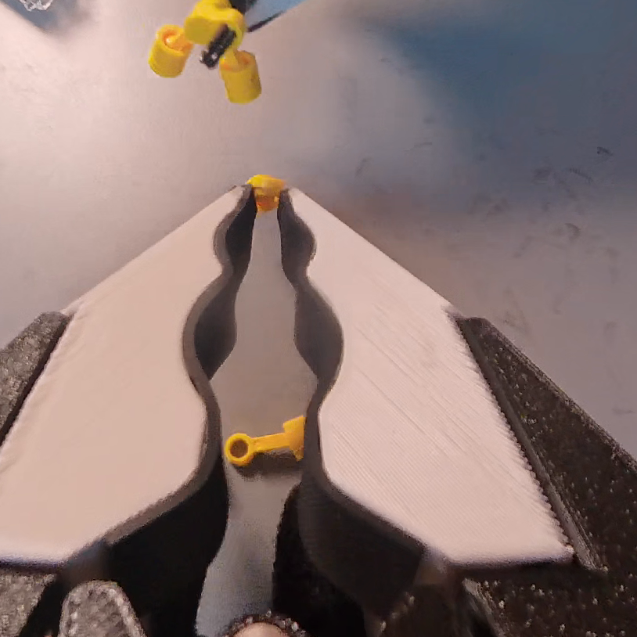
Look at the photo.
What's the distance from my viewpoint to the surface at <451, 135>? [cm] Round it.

19 centimetres.

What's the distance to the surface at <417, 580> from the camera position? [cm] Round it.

7 centimetres.

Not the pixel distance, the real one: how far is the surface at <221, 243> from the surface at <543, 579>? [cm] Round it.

7 centimetres.

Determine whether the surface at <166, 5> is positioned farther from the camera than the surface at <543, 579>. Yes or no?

Yes.

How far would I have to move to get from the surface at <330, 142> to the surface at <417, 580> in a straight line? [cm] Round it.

15 centimetres.

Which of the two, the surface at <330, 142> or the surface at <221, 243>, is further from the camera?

The surface at <330, 142>.

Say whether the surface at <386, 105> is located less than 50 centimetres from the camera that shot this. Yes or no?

Yes.

